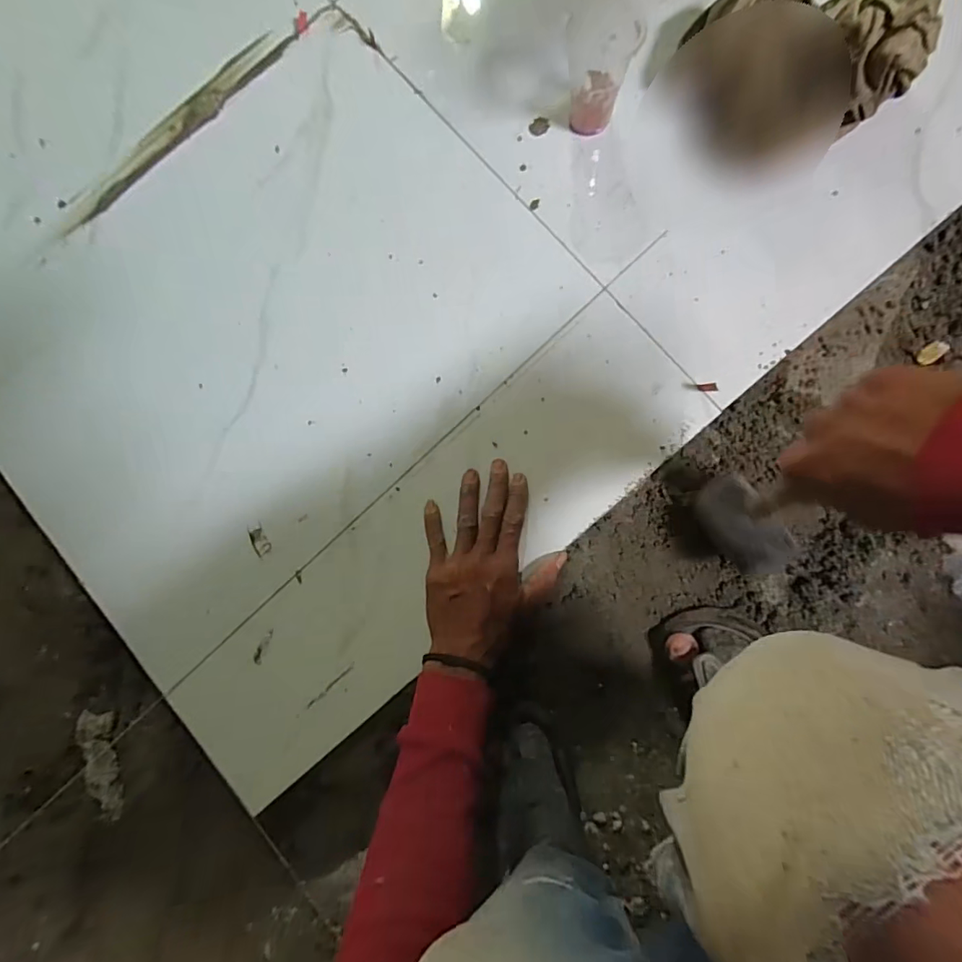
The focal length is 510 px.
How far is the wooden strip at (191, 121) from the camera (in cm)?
55.4
